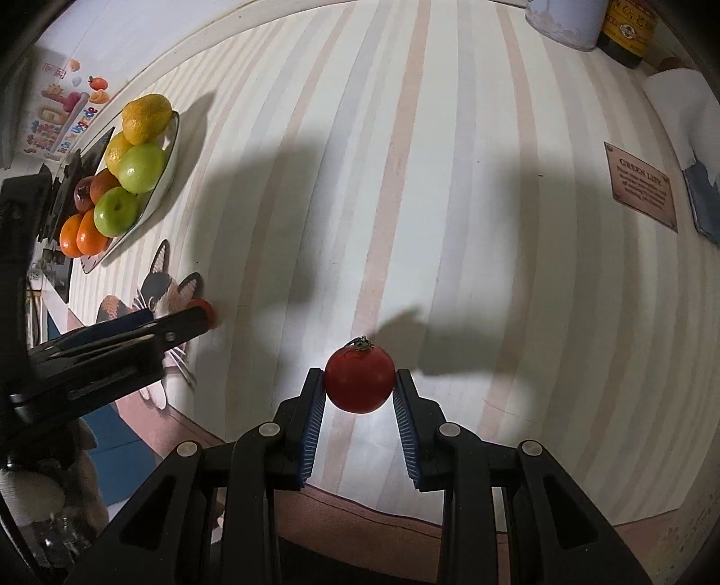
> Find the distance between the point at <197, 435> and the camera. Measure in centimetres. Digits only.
20.3
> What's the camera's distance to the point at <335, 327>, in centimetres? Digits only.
16.7
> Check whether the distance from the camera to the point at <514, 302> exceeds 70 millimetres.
Yes.
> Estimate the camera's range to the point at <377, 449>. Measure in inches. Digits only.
6.2
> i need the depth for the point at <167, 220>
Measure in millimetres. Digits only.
224
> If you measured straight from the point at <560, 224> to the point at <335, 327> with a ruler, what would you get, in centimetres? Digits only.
15.3
